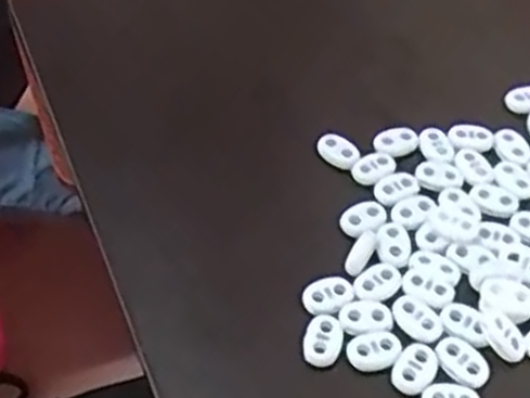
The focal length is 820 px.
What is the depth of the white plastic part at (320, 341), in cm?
33.9
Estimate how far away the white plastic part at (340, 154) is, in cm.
41.0
